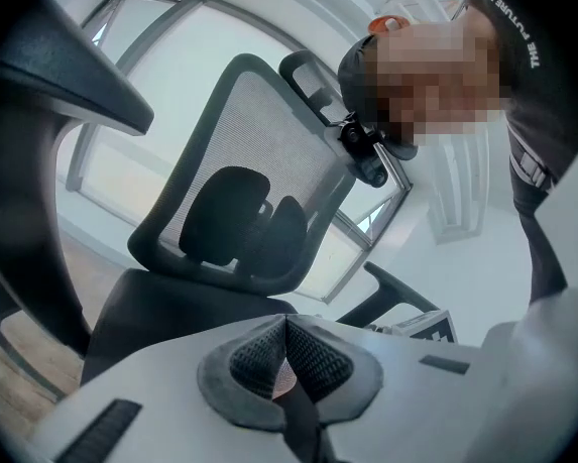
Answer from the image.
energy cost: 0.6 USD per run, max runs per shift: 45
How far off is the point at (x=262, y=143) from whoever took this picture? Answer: The camera is 339 mm from the point at (x=262, y=143).
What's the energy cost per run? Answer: 0.6 USD
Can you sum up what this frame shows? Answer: A tilted wide-angle view from a gripper shows a black office chair in a bright white room, with a person in dark clothing leaning in at the upper right.
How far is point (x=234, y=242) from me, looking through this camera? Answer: Depth: 347 mm.
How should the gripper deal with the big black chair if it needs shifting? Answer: Push it gently, don't lift it
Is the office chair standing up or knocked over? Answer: The office chair is standing upright.
